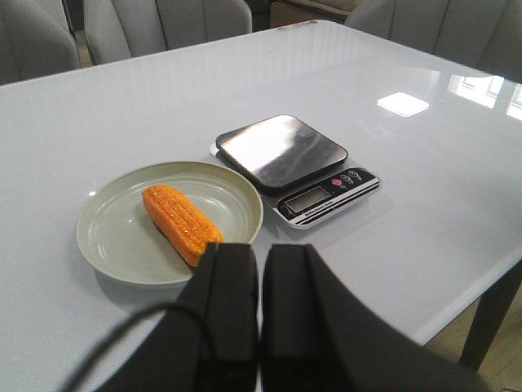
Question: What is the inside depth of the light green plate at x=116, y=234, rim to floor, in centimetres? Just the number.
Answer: 2.2

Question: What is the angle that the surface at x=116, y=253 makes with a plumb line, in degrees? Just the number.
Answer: 80

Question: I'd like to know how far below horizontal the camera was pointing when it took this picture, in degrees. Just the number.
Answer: 39

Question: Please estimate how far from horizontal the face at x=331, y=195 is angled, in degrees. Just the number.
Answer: 2

